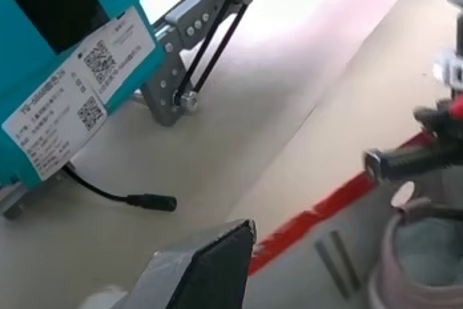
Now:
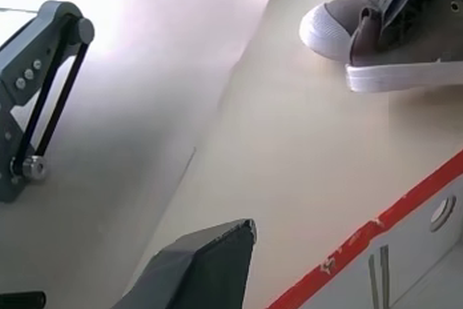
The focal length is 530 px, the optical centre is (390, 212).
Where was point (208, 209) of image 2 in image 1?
[314, 157]
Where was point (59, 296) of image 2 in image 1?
[186, 203]
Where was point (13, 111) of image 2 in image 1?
[182, 53]
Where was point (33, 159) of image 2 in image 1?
[190, 94]
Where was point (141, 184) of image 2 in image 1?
[267, 127]
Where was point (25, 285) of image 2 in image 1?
[165, 190]
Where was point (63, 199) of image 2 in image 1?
[206, 129]
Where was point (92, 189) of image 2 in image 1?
[229, 126]
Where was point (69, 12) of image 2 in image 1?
out of view
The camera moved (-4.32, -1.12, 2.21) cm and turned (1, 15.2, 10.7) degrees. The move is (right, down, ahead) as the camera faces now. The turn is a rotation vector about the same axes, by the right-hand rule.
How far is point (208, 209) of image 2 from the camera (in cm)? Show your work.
Same point in image 1: (314, 157)
Lens distortion: small
Without the rotation = (314, 157) rotated by (-1, -15.2, -10.7) degrees = (153, 192)
Parallax in x = 153 − 208 = -55 px
Pixels from centre = 153 − 390 = -237 px
Depth = (focal length × move right − pixels from centre × move ahead) / parallax = (530 × (-4.32) − (-237) × 2.21) / (-55) = (-2289.6 − (-523.77)) / (-55) = -1765.83 / (-55) = 32.1 cm
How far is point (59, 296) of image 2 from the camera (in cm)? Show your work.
Same point in image 1: (186, 203)
Lens distortion: too large to triangulate
Estimated depth ≈ 28.8 cm
